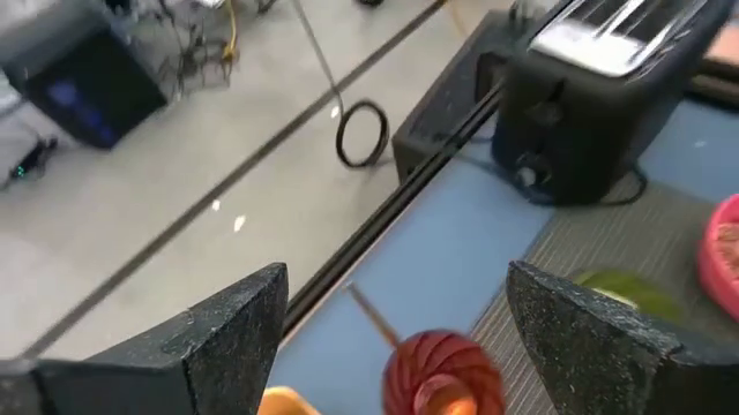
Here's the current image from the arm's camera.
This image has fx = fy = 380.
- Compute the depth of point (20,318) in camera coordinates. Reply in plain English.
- From the look of it, point (20,318) is 1.55 metres from the camera.
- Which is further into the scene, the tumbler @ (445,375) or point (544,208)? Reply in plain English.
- From the camera's viewpoint, the farther of the tumbler @ (445,375) and point (544,208) is point (544,208).
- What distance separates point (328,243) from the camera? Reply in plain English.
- Point (328,243) appears at a camera distance of 1.46 metres.
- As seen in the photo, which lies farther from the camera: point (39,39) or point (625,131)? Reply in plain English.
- Comparing point (625,131) and point (39,39), the more distant object is point (39,39).
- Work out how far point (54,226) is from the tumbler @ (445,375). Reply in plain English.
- The distance separating point (54,226) and the tumbler @ (445,375) is roughly 2.20 metres.
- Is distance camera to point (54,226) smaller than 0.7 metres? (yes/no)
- No
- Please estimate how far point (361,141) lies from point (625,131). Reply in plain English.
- From point (361,141) to point (625,131) it is 1.40 metres.
